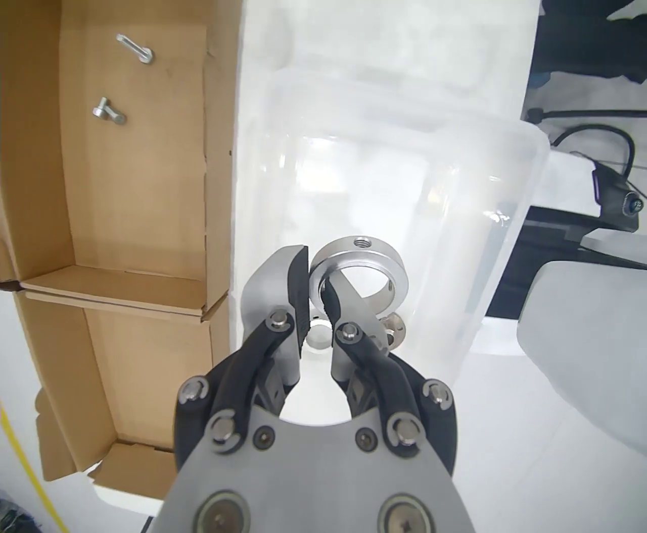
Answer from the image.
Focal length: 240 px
Input: Please estimate how far point [120, 169] lies from the boxes at [137, 212]. [cm]
Output: 4.9
Input: The boxes at [137, 212] or the tub at [510, 166], which one's closer?
Output: tub
Input: How far away from the viewer does point [170, 265] sit, in cm?
Output: 28.7
Input: Of point [210, 81] and point [120, 169], is the latter farther from the camera?
Output: yes
